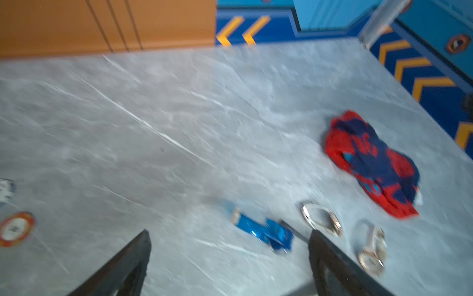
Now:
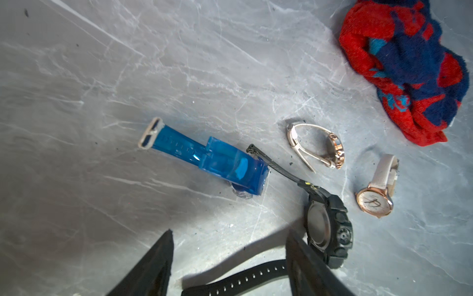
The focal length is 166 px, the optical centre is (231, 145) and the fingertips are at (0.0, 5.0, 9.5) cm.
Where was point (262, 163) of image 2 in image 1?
[289, 232]
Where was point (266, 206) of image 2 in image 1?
[294, 263]
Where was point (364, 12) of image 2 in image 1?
[336, 138]
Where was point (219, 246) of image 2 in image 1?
[265, 294]
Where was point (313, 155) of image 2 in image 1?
[321, 226]
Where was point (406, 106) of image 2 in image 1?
[379, 191]
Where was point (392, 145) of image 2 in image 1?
[378, 218]
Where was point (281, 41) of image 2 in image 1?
[290, 153]
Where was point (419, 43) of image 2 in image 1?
[371, 157]
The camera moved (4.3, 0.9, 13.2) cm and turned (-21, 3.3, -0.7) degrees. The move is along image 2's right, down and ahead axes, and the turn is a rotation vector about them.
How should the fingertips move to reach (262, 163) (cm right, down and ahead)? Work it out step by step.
In image 1: (289, 232)
Lens distortion: small, but non-square pixels can throw off triangulation
Depth by eye: about 13.1 cm
Right of the camera = (x - centre x) * depth / focal length = (262 - 231) * 13.1 / 166 = 2.4 cm
Down from the camera = (y - centre y) * depth / focal length = (163 - 145) * 13.1 / 166 = 1.4 cm
Offset = (right, down, depth) - fingertips = (2.4, 1.4, 13.1) - (0.0, 5.0, 9.5) = (2.4, -3.6, 3.6) cm
If I closed now, would that point be between the fingertips? no
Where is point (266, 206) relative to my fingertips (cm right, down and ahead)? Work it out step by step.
In image 1: (294, 263)
Lens distortion: small, but non-square pixels can throw off triangulation
Depth by eye: about 17.4 cm
Right of the camera: about 3.7 cm
Down from the camera: about 6.0 cm
Offset = (right, down, depth) - fingertips = (3.7, 6.0, 17.4) - (0.0, 5.0, 9.5) = (3.7, 1.0, 7.9) cm
If I closed now, would that point be between the fingertips? no
